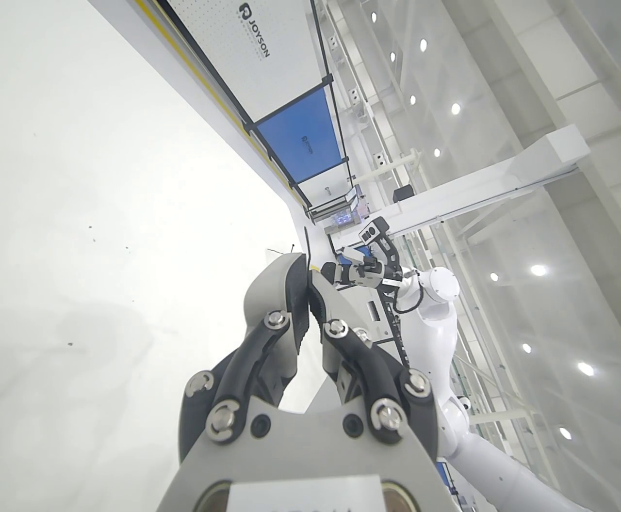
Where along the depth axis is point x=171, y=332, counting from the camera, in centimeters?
21.3cm
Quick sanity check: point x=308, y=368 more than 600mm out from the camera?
no
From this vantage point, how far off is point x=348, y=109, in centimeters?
497.5cm
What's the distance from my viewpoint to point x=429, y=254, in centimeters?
549.9cm
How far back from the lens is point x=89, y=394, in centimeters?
14.1cm
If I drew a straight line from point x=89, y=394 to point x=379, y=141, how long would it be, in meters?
6.037m
